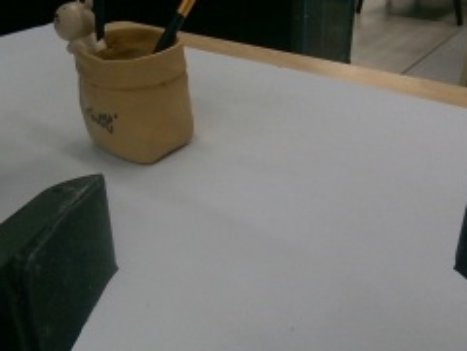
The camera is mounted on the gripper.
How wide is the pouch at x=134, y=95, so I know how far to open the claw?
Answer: Looks like 7.7 cm.
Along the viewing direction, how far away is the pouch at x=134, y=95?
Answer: It's about 27.2 cm away.
